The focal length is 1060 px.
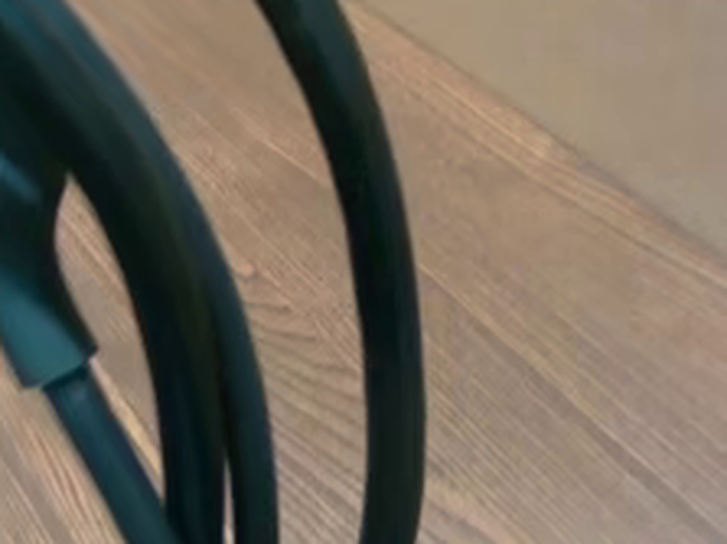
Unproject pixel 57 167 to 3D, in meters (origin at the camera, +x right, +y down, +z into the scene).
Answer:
(-0.024, -0.008, 0.080)

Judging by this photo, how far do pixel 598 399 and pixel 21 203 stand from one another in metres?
0.594

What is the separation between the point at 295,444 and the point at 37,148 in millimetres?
540

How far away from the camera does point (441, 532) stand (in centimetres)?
57.5

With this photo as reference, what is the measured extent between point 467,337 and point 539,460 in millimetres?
95

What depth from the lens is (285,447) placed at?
60.5cm

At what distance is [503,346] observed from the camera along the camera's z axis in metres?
0.669

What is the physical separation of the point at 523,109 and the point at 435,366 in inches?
10.36

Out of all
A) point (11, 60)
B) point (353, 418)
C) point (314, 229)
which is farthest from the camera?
point (314, 229)

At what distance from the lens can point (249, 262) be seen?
70.5cm

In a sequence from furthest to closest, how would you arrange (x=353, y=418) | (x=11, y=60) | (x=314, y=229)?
(x=314, y=229)
(x=353, y=418)
(x=11, y=60)

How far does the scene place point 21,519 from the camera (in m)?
0.560

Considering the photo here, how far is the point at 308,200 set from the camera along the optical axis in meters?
0.749

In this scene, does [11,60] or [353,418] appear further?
[353,418]

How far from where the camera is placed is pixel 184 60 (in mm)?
858

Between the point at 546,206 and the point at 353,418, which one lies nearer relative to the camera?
the point at 353,418

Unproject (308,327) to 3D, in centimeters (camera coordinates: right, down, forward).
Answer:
(-3.7, 3.5, 66.9)

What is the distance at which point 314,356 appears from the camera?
0.653 m

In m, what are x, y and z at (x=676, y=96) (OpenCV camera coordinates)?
(0.195, -0.112, 0.710)

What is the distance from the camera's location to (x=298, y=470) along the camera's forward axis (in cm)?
59.5

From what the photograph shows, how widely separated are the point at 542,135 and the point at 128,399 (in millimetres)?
379

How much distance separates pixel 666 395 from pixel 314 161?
291 millimetres
